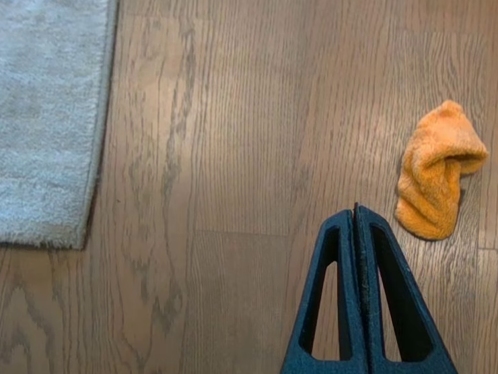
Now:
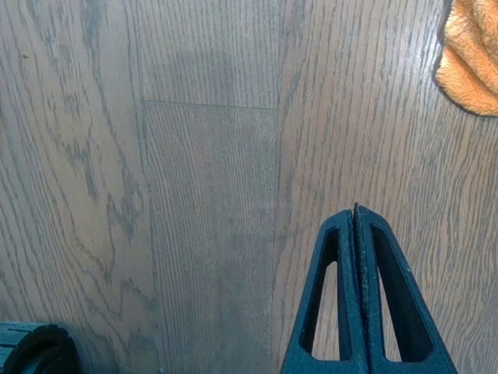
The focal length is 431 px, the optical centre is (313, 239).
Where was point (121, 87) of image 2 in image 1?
[181, 221]
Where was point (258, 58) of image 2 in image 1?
[277, 204]
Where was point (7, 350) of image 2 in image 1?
out of view
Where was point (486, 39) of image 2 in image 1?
[422, 188]
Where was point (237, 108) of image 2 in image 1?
[260, 236]
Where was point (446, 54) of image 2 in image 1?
[400, 200]
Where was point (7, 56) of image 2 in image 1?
[107, 201]
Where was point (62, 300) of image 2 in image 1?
out of view
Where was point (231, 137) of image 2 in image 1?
[254, 255]
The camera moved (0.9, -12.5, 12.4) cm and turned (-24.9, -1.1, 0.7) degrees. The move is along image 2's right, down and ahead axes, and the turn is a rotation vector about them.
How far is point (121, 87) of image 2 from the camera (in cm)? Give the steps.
Match in image 1: (181, 221)
Lens distortion: small
With the camera's turn undone = (181, 221) rotated by (24.9, 1.1, -0.7) degrees = (173, 19)
Disparity in y = 19 - 87 = -68 px
Pixels from centre = 19 - 239 = -220 px
Depth = (focal length * move down - pixels from centre * move ahead) / disparity = (431 * (-12.5) - (-220) * 12.4) / (-68) = (-5387.5 - (-2728)) / (-68) = -2659.5 / (-68) = 39.1 cm
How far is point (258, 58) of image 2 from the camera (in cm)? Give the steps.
Match in image 1: (277, 204)
Lens distortion: small
With the camera's turn undone = (277, 204) rotated by (24.9, 1.1, -0.7) degrees = (279, -5)
Disparity in y = -5 - 58 = -63 px
Pixels from centre = -5 - 239 = -244 px
Depth = (focal length * move down - pixels from centre * move ahead) / disparity = (431 * (-12.5) - (-244) * 12.4) / (-63) = (-5387.5 - (-3025.6)) / (-63) = -2361.9 / (-63) = 37.5 cm
